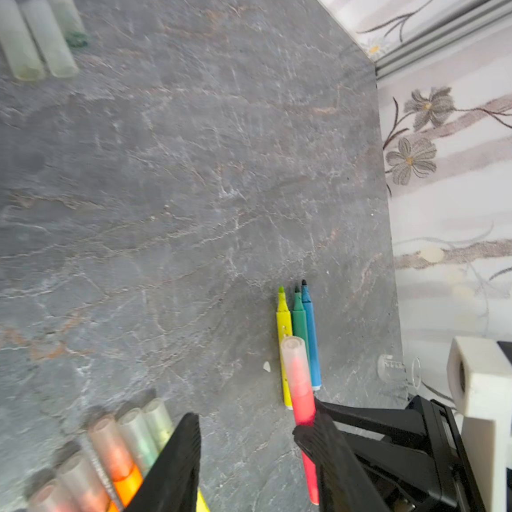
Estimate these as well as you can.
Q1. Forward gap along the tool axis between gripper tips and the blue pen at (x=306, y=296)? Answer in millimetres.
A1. About 234 millimeters.

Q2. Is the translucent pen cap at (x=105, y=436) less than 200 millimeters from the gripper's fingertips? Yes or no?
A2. Yes.

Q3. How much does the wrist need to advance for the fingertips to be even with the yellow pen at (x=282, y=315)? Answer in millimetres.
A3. About 196 millimeters.

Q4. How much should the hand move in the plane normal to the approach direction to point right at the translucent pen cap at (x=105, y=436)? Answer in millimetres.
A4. Left: 91 millimeters, then down: 84 millimeters.

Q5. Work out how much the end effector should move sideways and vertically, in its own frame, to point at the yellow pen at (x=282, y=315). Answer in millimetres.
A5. Right: 29 millimeters, then down: 105 millimeters.

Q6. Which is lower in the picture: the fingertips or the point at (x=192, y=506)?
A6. The point at (x=192, y=506).

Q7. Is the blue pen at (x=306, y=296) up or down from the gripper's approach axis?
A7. Down.

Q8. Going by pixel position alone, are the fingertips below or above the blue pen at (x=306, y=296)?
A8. Below.

